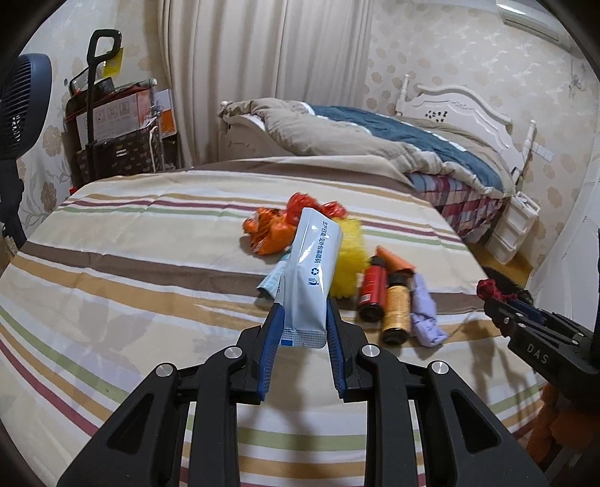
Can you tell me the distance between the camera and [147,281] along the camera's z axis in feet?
0.62

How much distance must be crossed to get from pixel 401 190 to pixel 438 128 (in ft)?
6.33

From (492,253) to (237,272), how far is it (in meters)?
2.08

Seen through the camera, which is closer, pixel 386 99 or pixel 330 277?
pixel 330 277

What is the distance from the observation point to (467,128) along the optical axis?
153.2 centimetres

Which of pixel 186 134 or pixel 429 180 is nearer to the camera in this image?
pixel 429 180

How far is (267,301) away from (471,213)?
1.25 m

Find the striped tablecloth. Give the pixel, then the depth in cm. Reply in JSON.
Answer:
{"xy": [131, 269], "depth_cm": 19.7}

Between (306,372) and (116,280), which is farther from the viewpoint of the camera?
(116,280)

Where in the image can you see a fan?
(18, 105)

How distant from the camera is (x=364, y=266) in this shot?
7.38 inches

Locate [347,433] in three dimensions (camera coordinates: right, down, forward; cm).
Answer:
(3.1, 12.1, 11.6)

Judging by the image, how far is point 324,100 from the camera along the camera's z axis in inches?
77.99

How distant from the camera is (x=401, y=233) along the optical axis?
30.3cm

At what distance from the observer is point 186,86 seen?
1.27m

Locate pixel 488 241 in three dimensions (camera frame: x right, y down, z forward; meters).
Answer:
(1.582, -0.091, 1.470)

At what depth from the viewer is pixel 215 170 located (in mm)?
389

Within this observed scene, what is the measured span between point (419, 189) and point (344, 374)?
2.186 ft

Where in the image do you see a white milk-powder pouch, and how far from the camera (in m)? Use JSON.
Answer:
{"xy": [311, 273], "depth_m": 0.125}

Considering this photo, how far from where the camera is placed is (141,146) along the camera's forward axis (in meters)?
0.78
